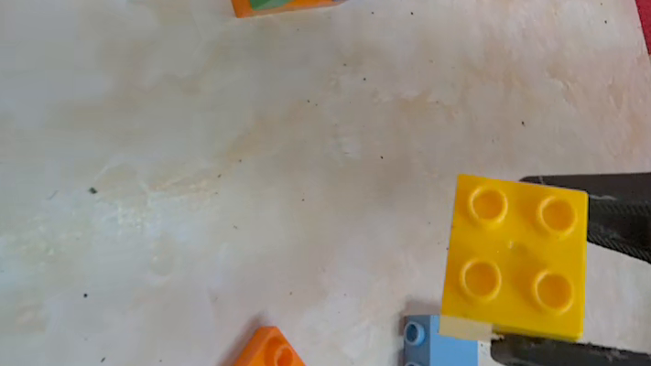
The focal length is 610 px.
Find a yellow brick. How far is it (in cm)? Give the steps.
Pixel: (514, 274)
Edges: (448, 249), (585, 266)
Size in the image = sqrt((585 - 448)^2 + (266 - 249)^2) = 138 px
Physical size ≈ 2.9 cm
Distance = focal length * physical size / size in the image = 610 * 2.9 / 138 = 12.8 cm
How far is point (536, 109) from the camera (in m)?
0.45
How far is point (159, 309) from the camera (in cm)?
19.9
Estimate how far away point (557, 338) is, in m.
0.13
